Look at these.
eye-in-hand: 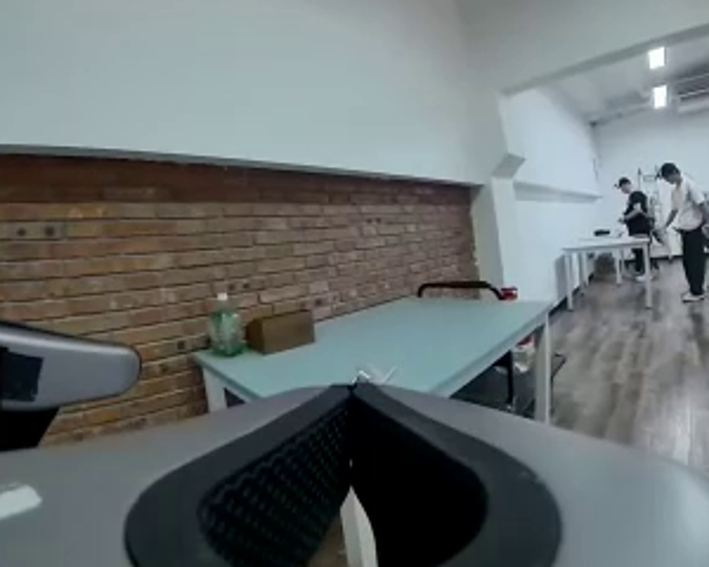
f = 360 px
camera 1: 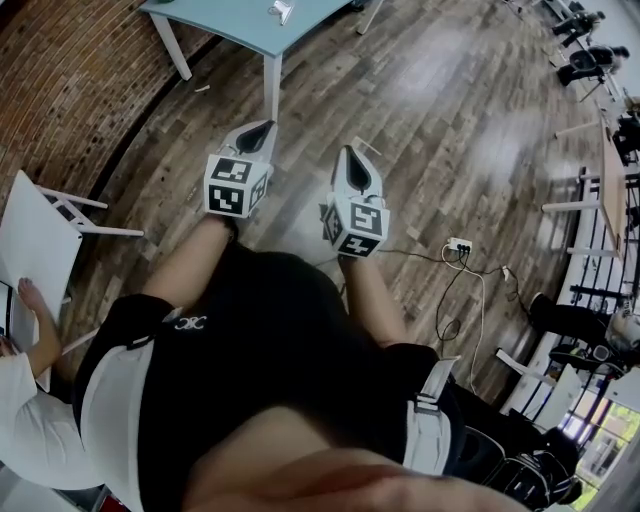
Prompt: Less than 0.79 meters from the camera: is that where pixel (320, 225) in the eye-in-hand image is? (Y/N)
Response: N

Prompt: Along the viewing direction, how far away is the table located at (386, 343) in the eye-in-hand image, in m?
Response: 1.2 meters

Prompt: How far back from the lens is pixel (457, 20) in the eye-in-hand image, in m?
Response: 2.3 meters

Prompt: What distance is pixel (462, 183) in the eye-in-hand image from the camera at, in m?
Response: 2.2 meters

